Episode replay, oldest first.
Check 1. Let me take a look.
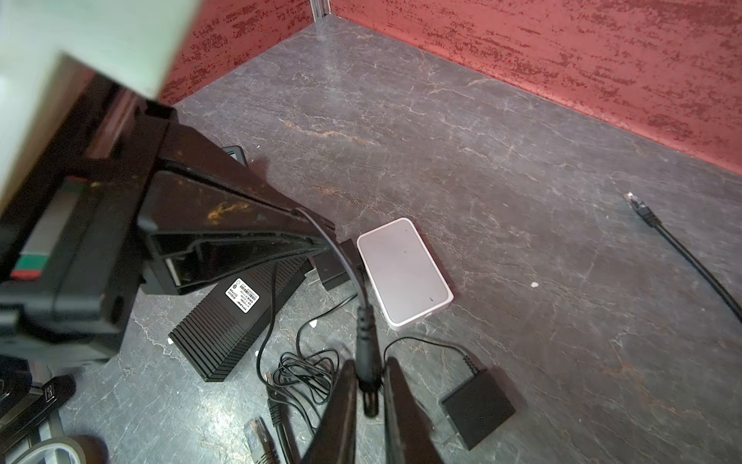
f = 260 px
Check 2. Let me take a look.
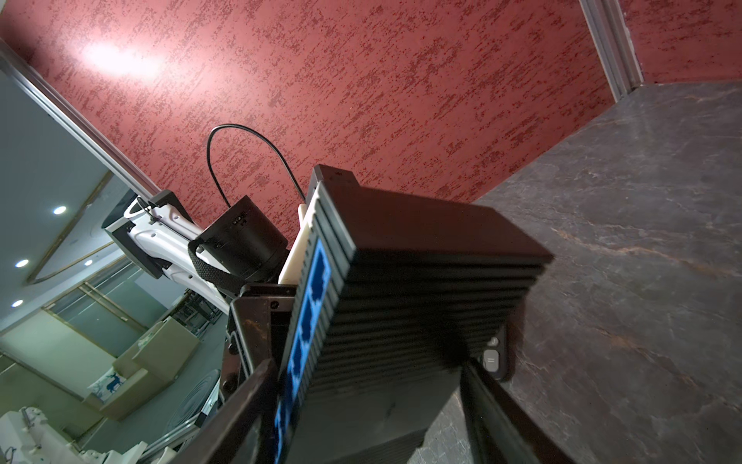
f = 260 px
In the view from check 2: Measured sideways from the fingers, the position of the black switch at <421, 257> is 12 millimetres to the right.
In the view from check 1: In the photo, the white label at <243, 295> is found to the left of the gripper.
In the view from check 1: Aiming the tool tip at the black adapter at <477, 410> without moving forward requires 92 millimetres to the right and 133 millimetres down.
